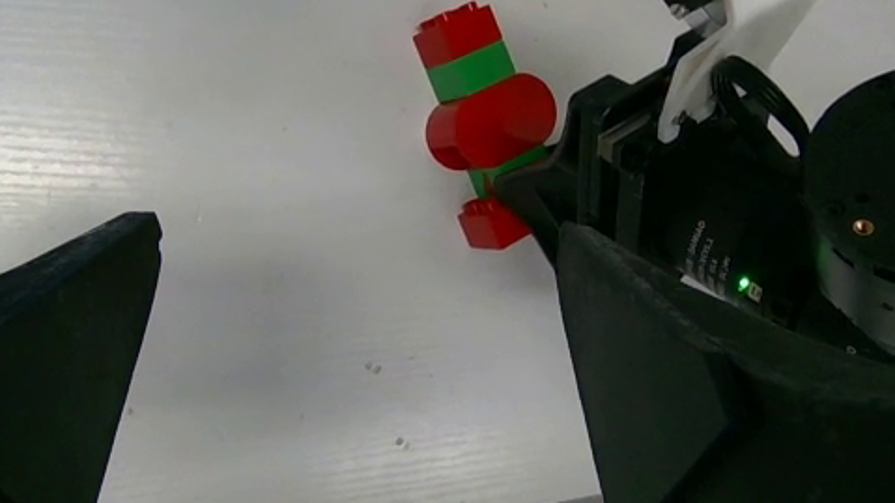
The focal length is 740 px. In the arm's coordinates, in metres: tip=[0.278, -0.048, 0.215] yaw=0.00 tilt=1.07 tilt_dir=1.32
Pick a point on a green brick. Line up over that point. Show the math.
Green brick: pixel (460, 79)
Where the gripper would land: (190, 241)
Error right in the picture ≈ 0.123 m
Error up in the picture ≈ 0.081 m
Picture right, in the arm's axes = (cos(yaw), sin(yaw)) = (cos(0.00), sin(0.00)) = (1.000, 0.000)
Picture up, in the arm's axes = (-sin(yaw), cos(yaw)) = (0.000, 1.000)
Move = error right · picture right + error up · picture up = 0.123 · (1.000, 0.000) + 0.081 · (0.000, 1.000) = (0.123, 0.081) m
Goal = tip + move = (0.278, -0.048) + (0.123, 0.081) = (0.401, 0.033) m
Length of the move = √(0.123² + 0.081²) = 0.147 m
Already lined up (within 0.02 m)? 0.147 ≥ 0.02, so no
